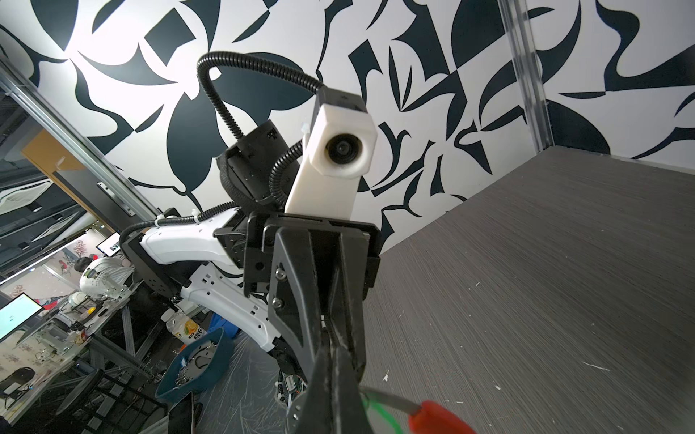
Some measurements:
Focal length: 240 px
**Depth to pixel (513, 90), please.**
641 mm, roughly.

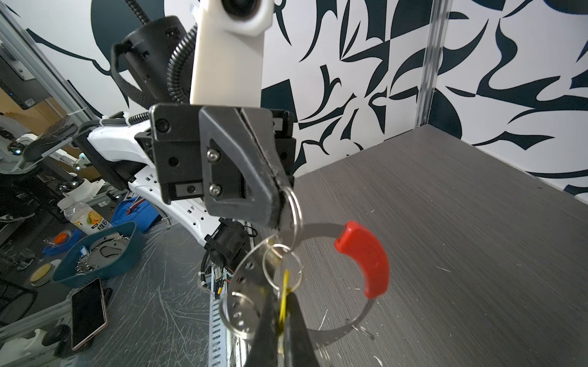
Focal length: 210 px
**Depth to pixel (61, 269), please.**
629 mm, roughly.

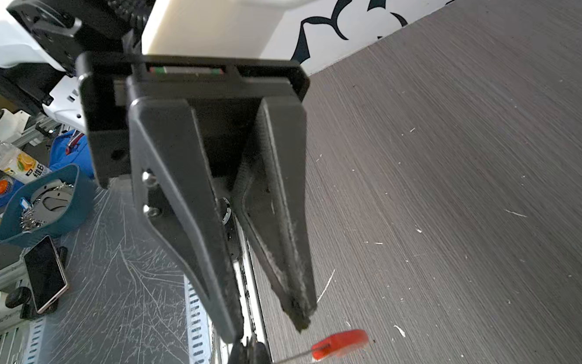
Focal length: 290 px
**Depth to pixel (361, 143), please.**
560 mm, roughly.

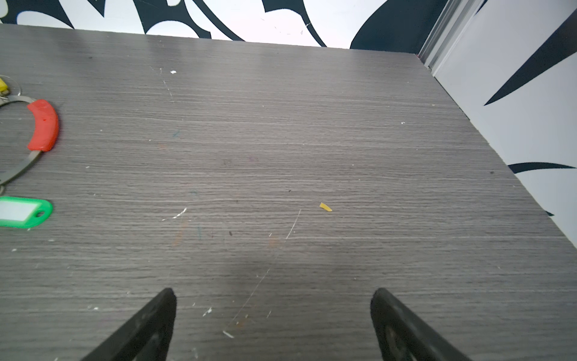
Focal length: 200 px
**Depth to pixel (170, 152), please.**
201 mm, roughly.

